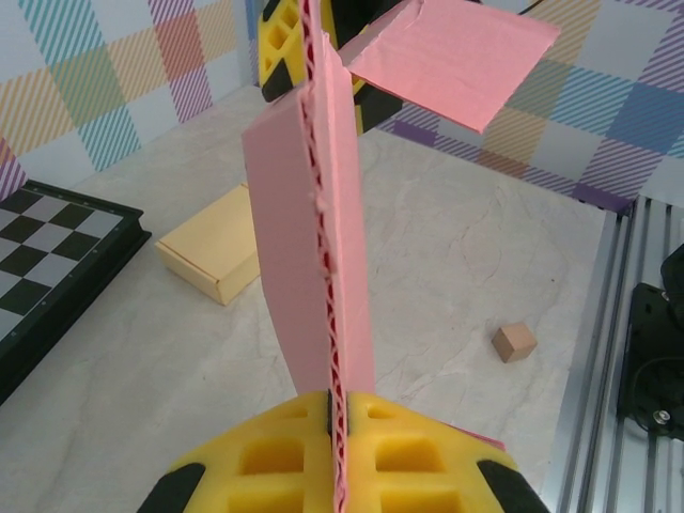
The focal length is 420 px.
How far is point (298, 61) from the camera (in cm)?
22.7
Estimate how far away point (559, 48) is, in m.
0.614
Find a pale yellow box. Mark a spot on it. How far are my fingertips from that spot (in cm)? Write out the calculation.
Where the fingertips would meet: pixel (339, 416), depth ≈ 9.3 cm
Pale yellow box: pixel (214, 253), depth ≈ 49.0 cm
Ahead = object depth − fingertip depth = 49.0 − 9.3 = 39.7 cm
Right of the fingertips ≈ -14.3 cm
Down from the fingertips ≈ -4.0 cm
Total distance = √(ahead² + right² + down²) = √(39.7² + (-14.3)² + (-4.0)²) = 42.4 cm
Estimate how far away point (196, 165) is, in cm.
67.4
